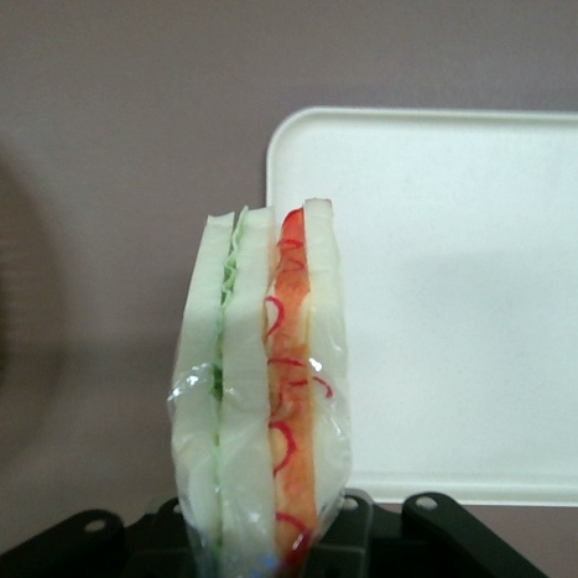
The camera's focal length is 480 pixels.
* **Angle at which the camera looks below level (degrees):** 83
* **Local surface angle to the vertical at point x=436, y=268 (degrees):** 90
